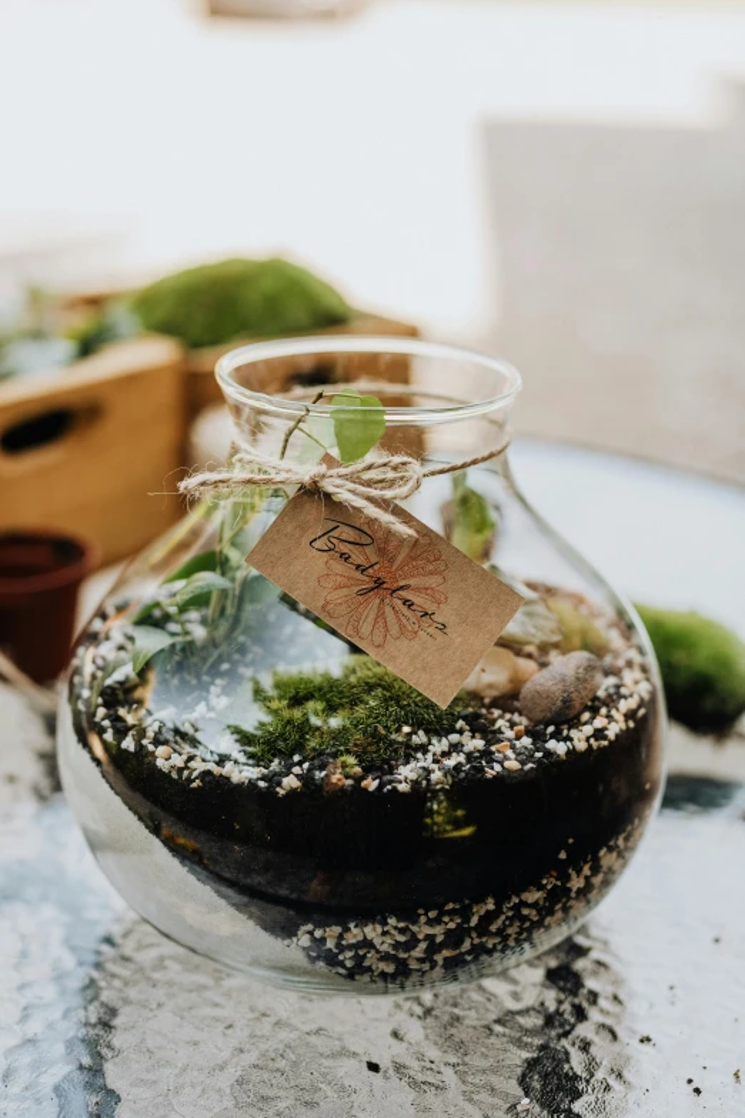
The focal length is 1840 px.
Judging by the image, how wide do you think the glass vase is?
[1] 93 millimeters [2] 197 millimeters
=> 2
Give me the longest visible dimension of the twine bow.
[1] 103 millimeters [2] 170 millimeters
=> 1
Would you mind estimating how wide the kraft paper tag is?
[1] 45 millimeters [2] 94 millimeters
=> 1
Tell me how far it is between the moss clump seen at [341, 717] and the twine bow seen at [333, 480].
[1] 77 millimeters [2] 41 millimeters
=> 1
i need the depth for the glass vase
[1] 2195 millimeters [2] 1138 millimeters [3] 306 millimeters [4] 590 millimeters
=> 4
